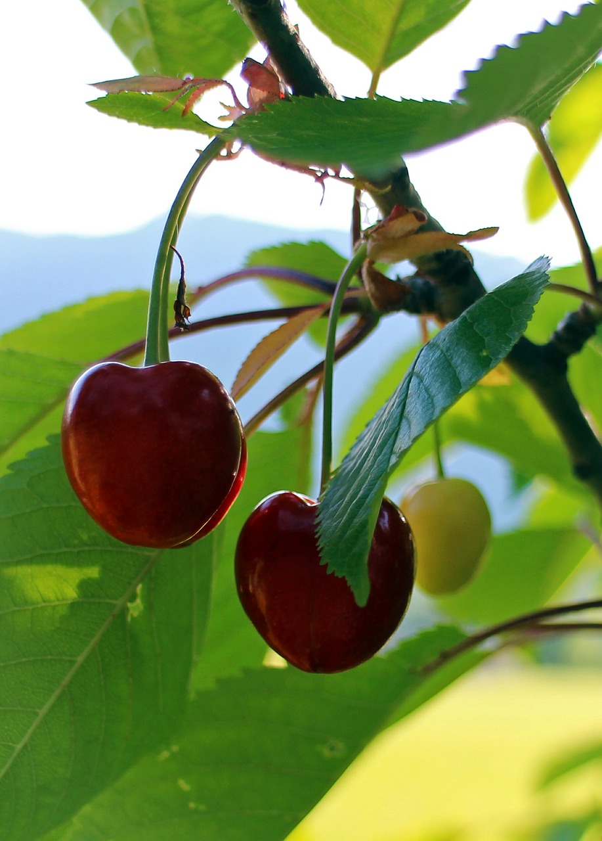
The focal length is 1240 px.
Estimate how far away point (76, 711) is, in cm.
18.0
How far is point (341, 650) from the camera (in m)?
0.15
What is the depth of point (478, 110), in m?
0.11
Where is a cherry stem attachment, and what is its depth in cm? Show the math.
Position in the image: (330, 359)
Edges: (320, 492), (364, 243)
Apparent span = √((364 - 320)² + (492 - 243)²) = 253 px
Physical span ≈ 3.3 cm
Depth = focal length · physical span / apparent span = 1240 · 3.3 / 253 = 16.2 cm
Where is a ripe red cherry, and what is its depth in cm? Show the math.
Position in the image: (152, 451)
Edges: (92, 368), (206, 531)
Apparent span = √((206 - 92)² + (531 - 368)²) = 199 px
Physical span ≈ 2.3 cm
Depth = focal length · physical span / apparent span = 1240 · 2.3 / 199 = 14.3 cm
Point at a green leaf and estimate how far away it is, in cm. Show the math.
Position in the image: (416, 414)
Edges: (323, 562), (542, 257)
Apparent span = √((542 - 323)² + (562 - 257)²) = 375 px
Physical span ≈ 4.0 cm
Depth = focal length · physical span / apparent span = 1240 · 4.0 / 375 = 13.2 cm
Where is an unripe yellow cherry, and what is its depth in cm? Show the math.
Position in the image: (447, 532)
Edges: (446, 593), (447, 478)
Apparent span = √((447 - 446)² + (593 - 478)²) = 115 px
Physical span ≈ 1.9 cm
Depth = focal length · physical span / apparent span = 1240 · 1.9 / 115 = 20.5 cm
